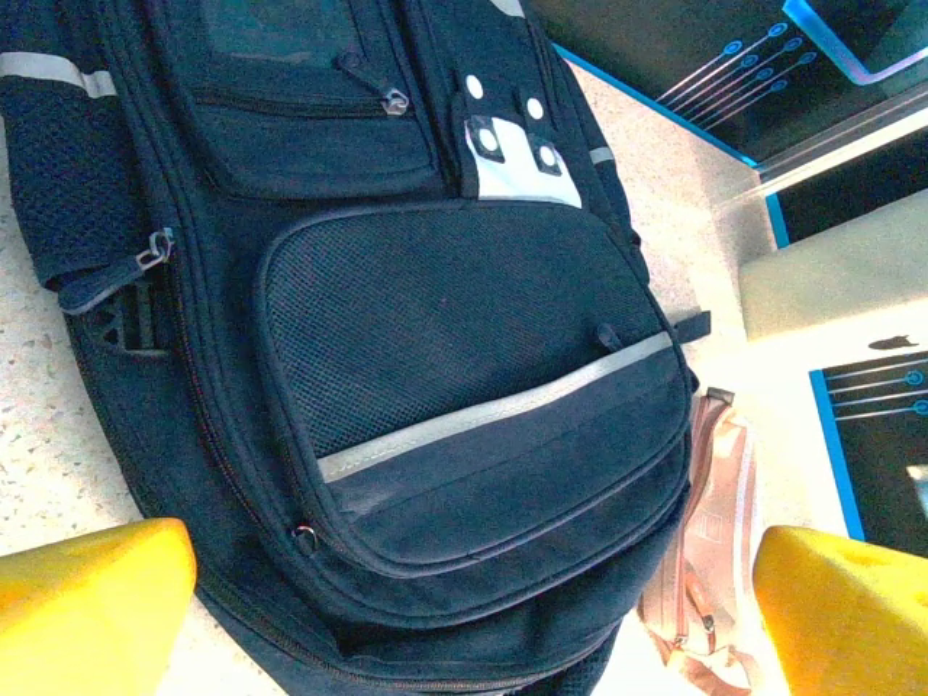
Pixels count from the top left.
[request] With a tolerance of 0.03 m, is the gripper pointed at the bag pocket at 471,363?
[reply] No.
